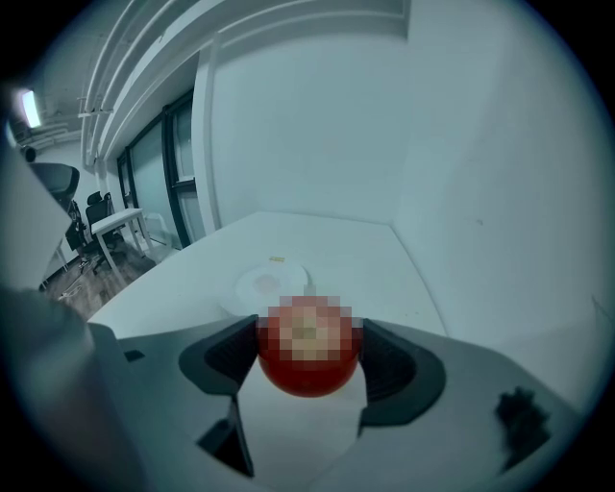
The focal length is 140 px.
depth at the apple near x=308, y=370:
6 cm.
